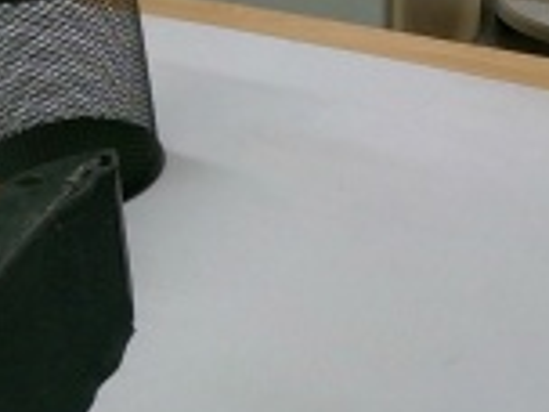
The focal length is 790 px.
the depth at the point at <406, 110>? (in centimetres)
Looks like 40.8 cm.
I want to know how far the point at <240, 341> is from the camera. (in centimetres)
Depth: 27.0 cm.
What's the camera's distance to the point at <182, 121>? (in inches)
That's 16.2 in.
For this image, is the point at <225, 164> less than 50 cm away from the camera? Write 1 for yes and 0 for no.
1
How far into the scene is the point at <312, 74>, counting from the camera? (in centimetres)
I'd say 45.3 cm.
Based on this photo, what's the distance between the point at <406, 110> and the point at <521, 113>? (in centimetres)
It's about 6.1 cm.
